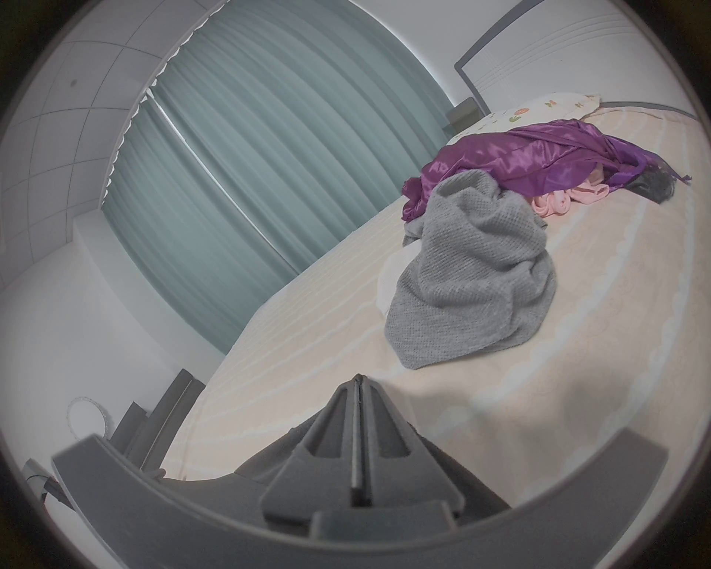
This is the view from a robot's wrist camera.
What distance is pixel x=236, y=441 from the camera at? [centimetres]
~25.3 cm

